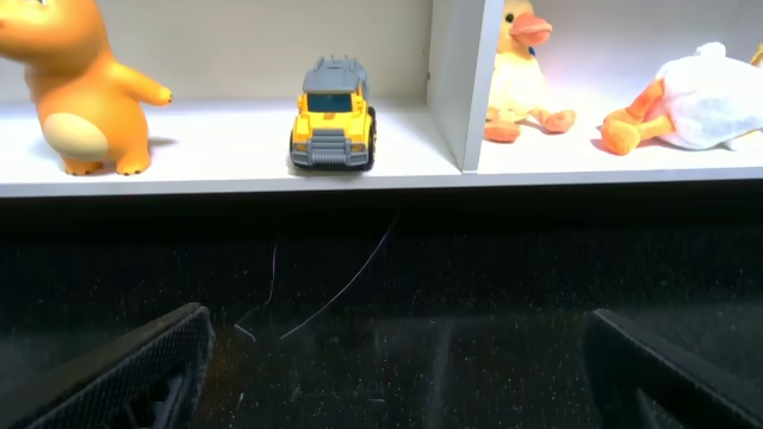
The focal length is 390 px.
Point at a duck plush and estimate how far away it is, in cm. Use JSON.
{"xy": [698, 107], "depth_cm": 30.4}
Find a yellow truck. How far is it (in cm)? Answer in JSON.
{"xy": [332, 143], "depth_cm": 27.1}
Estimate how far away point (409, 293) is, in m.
0.328
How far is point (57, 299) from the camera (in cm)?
31.6
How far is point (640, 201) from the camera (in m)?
0.456
